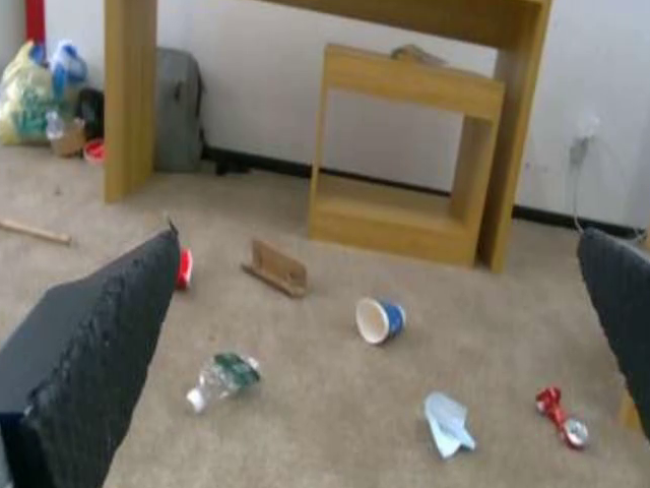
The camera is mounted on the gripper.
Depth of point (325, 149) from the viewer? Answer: Maybe 218.5cm.
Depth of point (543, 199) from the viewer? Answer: Maybe 221.5cm.
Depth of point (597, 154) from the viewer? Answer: Maybe 214.8cm.
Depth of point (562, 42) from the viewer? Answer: Maybe 205.1cm.
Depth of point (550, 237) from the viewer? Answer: Maybe 208.1cm.
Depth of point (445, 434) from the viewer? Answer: Maybe 91.1cm.
